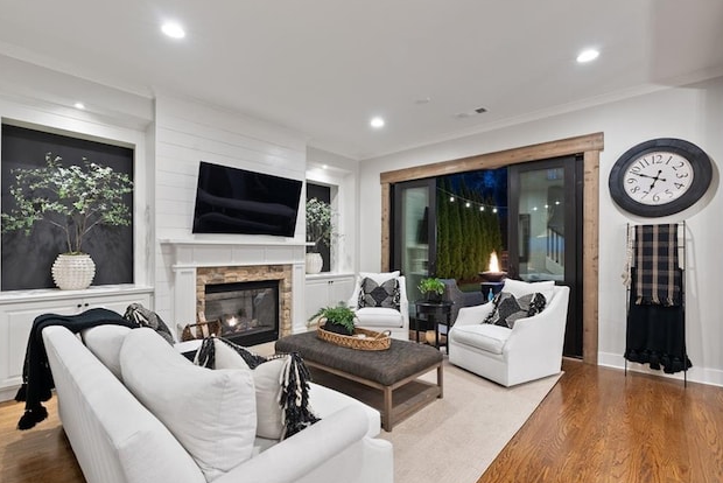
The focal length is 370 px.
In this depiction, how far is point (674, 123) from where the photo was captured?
350 centimetres

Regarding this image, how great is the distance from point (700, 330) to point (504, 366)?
1.88 metres

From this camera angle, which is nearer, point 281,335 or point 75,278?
point 75,278

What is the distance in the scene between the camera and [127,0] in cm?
238

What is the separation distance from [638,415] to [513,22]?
2989 millimetres

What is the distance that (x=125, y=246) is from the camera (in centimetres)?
389

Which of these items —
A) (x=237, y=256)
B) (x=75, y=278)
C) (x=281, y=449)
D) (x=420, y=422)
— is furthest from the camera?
(x=237, y=256)

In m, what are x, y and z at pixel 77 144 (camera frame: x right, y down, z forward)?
(-2.81, -0.96, 3.63)

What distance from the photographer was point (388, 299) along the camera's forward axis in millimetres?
4841

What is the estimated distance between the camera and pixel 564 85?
3.61 metres

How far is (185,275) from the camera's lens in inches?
152

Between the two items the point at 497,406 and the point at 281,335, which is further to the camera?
the point at 281,335

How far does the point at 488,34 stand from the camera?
2.76 metres

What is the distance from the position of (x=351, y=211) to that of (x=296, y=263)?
1.64m

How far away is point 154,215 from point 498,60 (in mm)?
3589

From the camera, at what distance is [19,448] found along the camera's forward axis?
2.30 metres

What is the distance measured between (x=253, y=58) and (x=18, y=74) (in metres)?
1.91

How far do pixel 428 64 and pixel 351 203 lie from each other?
10.7ft

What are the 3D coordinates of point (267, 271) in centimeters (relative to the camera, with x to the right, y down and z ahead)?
(-120, 38, 470)

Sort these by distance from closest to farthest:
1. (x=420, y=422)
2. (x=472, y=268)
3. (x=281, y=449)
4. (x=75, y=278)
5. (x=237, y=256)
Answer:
1. (x=281, y=449)
2. (x=420, y=422)
3. (x=75, y=278)
4. (x=237, y=256)
5. (x=472, y=268)

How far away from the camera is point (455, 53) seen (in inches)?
119

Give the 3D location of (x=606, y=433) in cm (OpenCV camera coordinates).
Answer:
(163, 128, 244)

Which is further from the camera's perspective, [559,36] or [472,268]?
[472,268]
